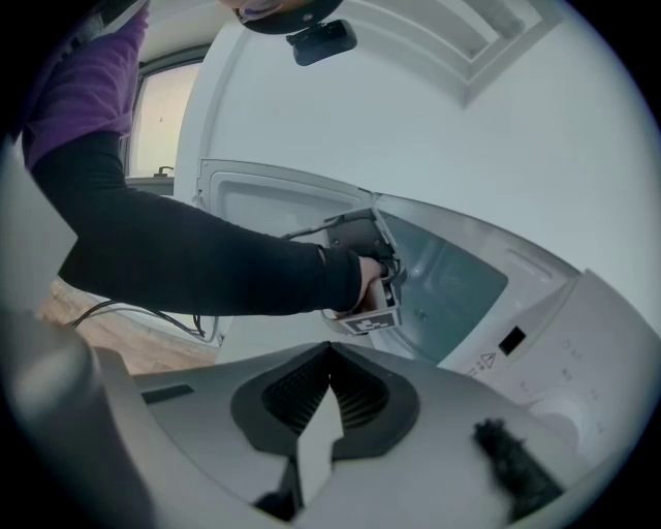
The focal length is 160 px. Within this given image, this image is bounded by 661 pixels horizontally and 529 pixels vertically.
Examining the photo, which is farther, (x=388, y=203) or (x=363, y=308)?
(x=388, y=203)

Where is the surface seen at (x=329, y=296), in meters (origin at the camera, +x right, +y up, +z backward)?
(-0.001, -0.032, -0.149)

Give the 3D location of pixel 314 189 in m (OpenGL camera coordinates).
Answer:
(-0.031, 0.139, -0.275)

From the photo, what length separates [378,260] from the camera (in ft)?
0.651

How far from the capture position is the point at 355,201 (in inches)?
12.11

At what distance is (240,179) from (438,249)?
1.673 ft

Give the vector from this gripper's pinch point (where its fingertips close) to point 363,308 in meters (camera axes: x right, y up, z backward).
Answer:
(0.041, 0.004, -0.057)

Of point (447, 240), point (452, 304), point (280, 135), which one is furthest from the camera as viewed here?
point (280, 135)

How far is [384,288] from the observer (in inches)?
6.27

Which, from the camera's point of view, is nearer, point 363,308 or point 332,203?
point 363,308

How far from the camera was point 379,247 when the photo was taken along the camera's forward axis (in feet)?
0.636

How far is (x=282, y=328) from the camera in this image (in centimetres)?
26.1

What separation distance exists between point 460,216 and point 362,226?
4.39 inches

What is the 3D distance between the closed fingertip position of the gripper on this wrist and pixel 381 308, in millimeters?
71

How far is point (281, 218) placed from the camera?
0.961ft

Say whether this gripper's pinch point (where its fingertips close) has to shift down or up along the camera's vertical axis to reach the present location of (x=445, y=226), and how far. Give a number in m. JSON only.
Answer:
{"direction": "up", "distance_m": 0.095}

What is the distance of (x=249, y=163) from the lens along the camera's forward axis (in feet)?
0.730

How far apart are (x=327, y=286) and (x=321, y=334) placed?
171mm

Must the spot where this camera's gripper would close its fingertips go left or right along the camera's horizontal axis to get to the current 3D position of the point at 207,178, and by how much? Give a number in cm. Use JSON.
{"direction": "left", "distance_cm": 20.9}

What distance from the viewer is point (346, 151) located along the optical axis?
456 millimetres

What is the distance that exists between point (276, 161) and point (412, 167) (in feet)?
1.612

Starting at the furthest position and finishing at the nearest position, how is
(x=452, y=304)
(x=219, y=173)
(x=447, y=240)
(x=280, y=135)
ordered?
(x=280, y=135) → (x=452, y=304) → (x=219, y=173) → (x=447, y=240)

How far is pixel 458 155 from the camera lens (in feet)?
1.516

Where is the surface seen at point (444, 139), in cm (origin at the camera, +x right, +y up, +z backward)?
(45.6, 49.8, -44.5)

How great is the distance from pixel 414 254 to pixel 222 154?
0.705 m

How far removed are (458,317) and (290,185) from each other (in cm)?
48.3

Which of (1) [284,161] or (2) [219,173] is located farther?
(1) [284,161]
